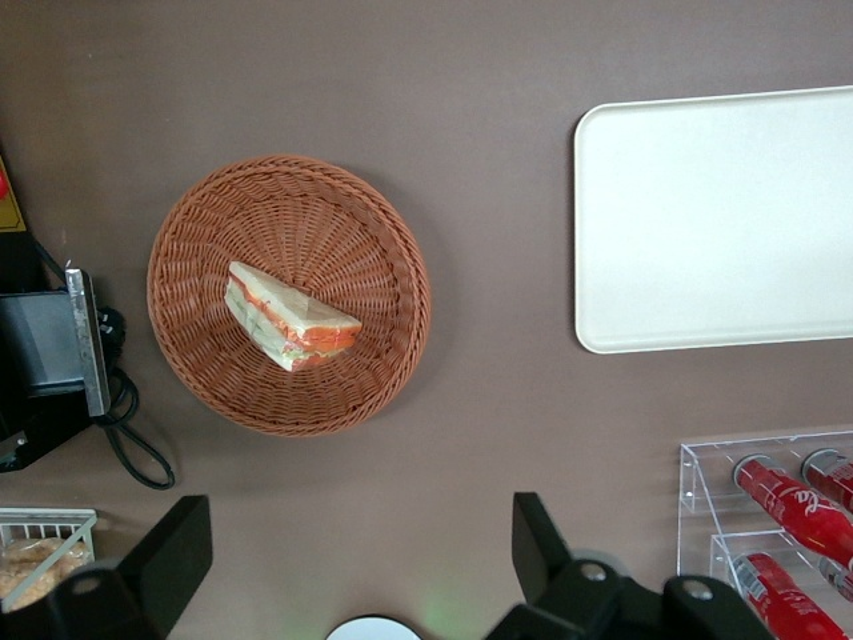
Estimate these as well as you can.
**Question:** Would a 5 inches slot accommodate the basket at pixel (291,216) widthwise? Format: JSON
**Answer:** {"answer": false}

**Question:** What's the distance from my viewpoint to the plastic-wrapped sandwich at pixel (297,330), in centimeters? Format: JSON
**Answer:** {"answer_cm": 46.5}

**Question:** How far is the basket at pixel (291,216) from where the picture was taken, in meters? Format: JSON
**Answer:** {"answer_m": 0.548}

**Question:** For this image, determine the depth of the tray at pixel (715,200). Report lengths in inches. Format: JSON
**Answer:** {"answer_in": 21.8}

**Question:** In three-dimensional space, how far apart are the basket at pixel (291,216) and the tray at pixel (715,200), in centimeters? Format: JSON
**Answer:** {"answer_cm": 45.4}

